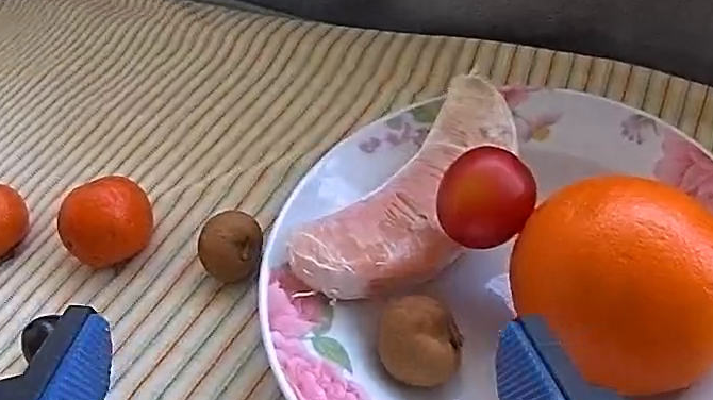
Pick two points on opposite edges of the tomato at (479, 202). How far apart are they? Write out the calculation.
Physical size ≈ 3.4 cm
Opposite edges: (447, 235), (522, 161)
Size in pixels = √((522 - 447)² + (235 - 161)²) = 105 px
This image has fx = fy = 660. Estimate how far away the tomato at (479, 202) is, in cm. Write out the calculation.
Depth = focal length × physical size / size in pixels = 660 × 3.4 / 105 = 21.4 cm
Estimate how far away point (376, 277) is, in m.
0.209
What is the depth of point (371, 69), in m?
0.331
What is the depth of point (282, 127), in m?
0.315
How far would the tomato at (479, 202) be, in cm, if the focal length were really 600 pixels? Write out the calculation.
Depth = focal length × physical size / size in pixels = 600 × 3.4 / 105 = 19.4 cm
